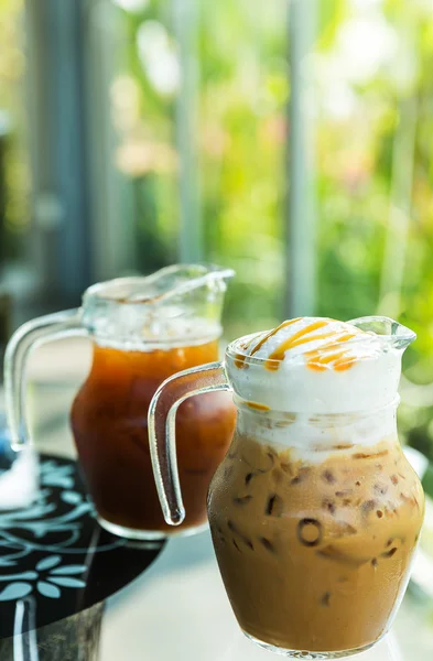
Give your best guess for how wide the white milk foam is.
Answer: About 2.7 inches, judging by the image.
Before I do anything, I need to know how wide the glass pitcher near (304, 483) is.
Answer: About 4.2 inches.
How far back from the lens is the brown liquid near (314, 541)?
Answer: Roughly 21.9 inches.
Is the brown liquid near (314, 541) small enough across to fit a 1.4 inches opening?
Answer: No
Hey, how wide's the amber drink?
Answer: roughly 3.1 inches
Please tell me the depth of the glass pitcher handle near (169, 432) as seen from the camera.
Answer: The glass pitcher handle near (169, 432) sits about 23.8 inches away.
